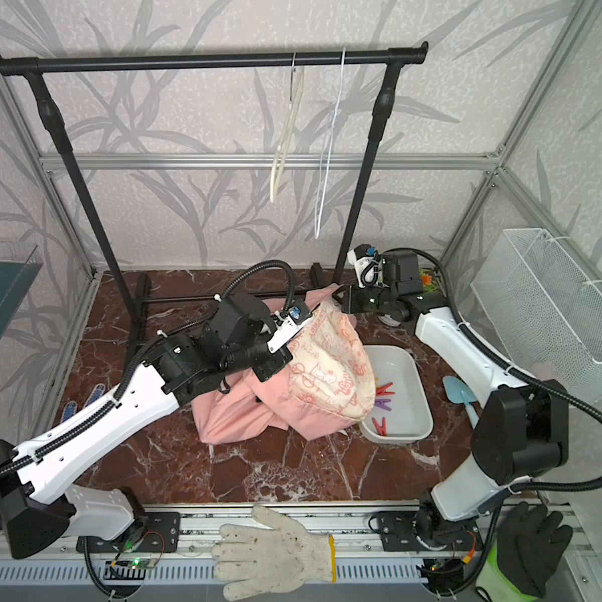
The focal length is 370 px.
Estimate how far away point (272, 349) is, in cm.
58.8
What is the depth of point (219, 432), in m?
0.726
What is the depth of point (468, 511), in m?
0.602
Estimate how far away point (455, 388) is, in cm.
95.5
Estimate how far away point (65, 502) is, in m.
0.486
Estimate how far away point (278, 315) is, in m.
0.547
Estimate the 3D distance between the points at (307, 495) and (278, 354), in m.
0.402
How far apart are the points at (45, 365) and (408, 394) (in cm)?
97.7
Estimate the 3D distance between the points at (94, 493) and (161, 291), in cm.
69.9
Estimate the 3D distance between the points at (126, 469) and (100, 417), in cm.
48.7
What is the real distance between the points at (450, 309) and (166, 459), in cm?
67.4
